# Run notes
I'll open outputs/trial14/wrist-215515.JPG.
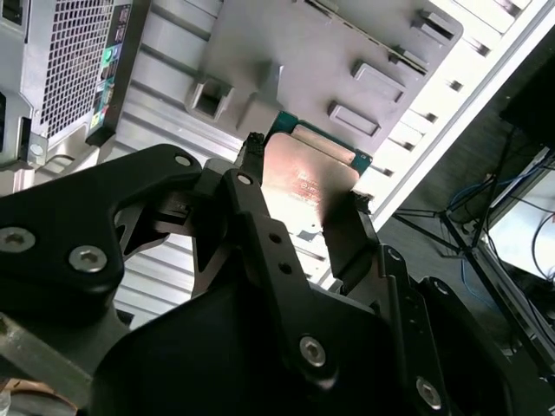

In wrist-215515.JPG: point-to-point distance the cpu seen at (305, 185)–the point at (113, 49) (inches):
10.7
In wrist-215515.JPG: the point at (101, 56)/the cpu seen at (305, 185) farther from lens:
point at (101, 56)
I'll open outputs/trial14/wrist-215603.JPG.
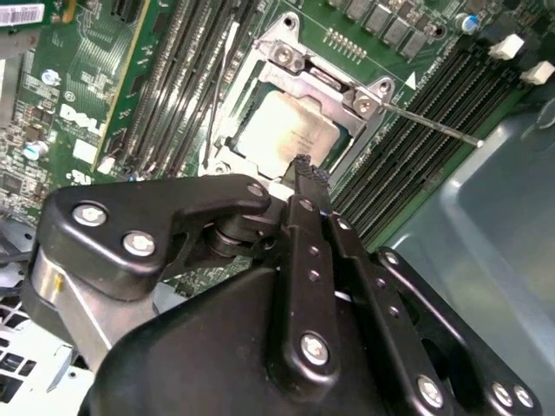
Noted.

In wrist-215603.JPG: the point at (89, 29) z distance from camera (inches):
6.4
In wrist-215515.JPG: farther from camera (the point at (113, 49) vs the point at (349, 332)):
point at (113, 49)
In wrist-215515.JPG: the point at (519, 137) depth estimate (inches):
49.0
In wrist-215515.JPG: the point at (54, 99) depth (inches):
9.9
